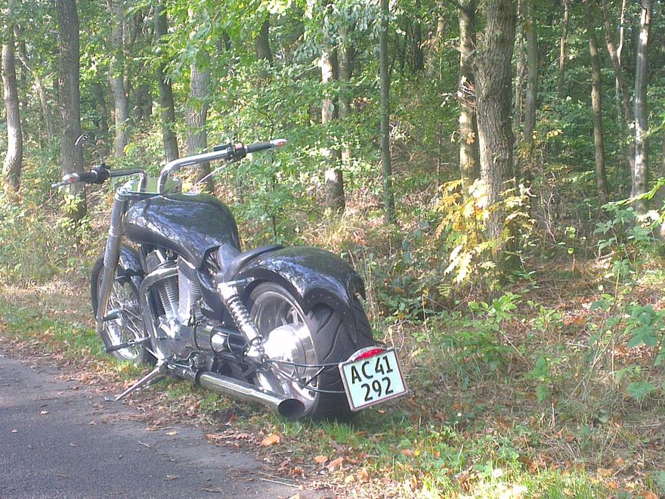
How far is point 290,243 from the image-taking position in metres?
10.7

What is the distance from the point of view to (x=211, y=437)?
4991mm

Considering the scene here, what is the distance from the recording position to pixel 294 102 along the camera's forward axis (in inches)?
460

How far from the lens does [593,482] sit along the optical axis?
382 cm

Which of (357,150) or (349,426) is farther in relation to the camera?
(357,150)

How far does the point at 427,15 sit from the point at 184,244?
27.8 ft

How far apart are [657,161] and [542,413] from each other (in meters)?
14.4

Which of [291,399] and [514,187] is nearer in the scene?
[291,399]

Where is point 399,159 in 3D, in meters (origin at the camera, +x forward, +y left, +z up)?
(13.79, -1.19, 1.59)

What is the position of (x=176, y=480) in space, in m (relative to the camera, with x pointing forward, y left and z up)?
(4.27, 0.85, -1.26)

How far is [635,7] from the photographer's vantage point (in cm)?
1783

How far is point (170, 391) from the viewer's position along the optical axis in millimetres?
5997

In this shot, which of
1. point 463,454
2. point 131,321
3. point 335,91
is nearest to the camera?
point 463,454

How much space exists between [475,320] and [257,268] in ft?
8.97

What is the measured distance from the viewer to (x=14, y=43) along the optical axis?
19.8m

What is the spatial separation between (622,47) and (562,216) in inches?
362

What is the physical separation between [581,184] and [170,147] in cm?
841

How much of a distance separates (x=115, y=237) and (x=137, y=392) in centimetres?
130

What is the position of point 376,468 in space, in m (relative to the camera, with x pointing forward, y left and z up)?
(4.29, -0.25, -1.21)

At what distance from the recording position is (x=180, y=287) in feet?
19.2

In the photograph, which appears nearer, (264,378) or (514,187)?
(264,378)

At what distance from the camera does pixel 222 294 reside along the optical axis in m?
5.22

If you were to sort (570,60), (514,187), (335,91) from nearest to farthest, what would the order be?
(514,187), (335,91), (570,60)
